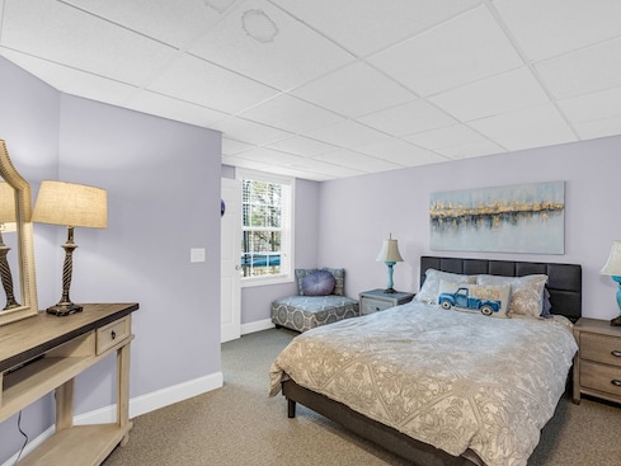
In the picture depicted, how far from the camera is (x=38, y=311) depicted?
229 centimetres

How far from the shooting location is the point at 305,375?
2.47 m

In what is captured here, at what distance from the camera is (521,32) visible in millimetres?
1584

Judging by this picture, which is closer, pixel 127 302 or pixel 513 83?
pixel 513 83

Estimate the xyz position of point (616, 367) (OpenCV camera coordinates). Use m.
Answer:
(2.47, 1.09, 2.49)

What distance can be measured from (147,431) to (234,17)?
277 centimetres

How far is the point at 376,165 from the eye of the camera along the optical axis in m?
4.53

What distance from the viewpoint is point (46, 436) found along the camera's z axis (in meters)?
2.48

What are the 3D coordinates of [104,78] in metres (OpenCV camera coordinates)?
(-1.29, -0.98, 2.34)

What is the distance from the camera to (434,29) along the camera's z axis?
5.29 feet

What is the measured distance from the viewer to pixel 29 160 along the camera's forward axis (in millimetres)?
2380

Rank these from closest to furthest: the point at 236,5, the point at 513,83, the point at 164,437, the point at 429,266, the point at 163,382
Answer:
the point at 236,5 < the point at 513,83 < the point at 164,437 < the point at 163,382 < the point at 429,266

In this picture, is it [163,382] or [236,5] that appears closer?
[236,5]

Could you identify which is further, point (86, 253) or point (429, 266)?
point (429, 266)

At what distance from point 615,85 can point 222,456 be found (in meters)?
3.50

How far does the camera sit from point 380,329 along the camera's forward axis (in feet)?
8.93

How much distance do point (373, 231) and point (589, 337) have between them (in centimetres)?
292

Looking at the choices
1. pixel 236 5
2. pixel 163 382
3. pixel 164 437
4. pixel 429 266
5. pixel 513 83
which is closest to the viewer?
pixel 236 5

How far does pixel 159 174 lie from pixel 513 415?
302 centimetres

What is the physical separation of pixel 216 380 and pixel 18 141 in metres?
2.37

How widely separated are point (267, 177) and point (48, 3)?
3742 mm

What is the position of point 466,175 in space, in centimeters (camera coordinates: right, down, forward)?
(192, -69, 401)

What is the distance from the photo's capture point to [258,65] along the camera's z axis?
2.06 m
